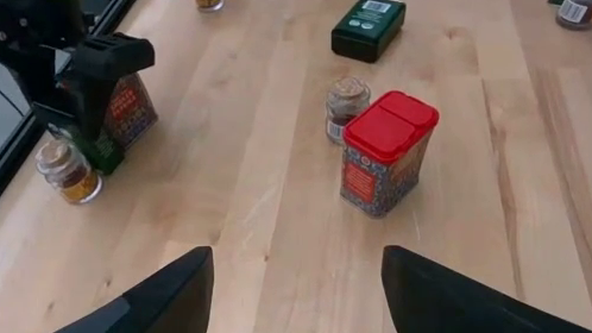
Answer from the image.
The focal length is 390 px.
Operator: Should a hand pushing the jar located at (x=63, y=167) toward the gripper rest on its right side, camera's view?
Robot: no
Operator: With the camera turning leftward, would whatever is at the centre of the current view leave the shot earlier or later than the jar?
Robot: earlier
